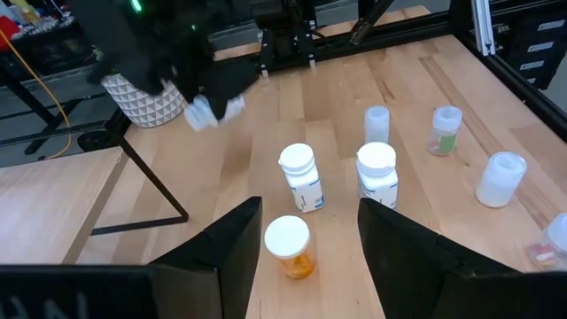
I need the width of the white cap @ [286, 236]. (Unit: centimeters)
4.6cm

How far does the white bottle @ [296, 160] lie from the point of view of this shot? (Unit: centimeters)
32.8cm

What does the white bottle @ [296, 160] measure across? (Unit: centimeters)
3.6cm

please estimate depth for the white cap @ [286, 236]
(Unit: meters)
0.286m

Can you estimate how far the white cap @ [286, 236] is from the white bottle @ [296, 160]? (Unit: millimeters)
87mm

